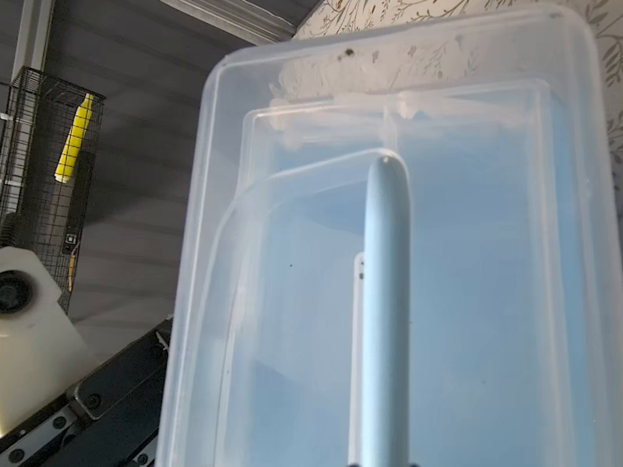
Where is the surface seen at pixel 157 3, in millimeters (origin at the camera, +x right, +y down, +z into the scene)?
(-256, -373, 779)

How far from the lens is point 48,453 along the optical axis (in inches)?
8.75

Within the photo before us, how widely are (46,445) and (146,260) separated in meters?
0.587

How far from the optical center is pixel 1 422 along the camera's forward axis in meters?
0.220

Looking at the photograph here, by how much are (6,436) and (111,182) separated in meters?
0.601

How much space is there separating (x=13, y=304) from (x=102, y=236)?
58.5 cm

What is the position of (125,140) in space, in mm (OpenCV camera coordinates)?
(-311, -146, 768)

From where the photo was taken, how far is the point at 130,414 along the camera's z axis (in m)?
0.240

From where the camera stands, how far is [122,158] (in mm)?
767

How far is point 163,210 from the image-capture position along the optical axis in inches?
31.24

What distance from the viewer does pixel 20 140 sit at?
0.698m

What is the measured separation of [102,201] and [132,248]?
8.7 centimetres

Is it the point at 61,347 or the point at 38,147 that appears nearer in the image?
the point at 61,347

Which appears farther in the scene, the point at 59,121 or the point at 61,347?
the point at 59,121

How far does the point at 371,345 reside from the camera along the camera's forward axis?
0.240 ft

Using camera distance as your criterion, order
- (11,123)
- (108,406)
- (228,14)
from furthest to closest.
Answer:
(228,14), (11,123), (108,406)

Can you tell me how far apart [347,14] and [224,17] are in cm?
33.8

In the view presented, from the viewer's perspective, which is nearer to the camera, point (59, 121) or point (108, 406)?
point (108, 406)

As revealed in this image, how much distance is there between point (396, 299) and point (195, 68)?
0.818 meters

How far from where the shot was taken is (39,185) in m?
0.714

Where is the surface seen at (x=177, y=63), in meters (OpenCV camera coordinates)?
(-0.230, -0.285, 0.794)

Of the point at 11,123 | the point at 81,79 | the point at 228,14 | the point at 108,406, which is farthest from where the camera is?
the point at 228,14

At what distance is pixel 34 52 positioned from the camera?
27.82 inches
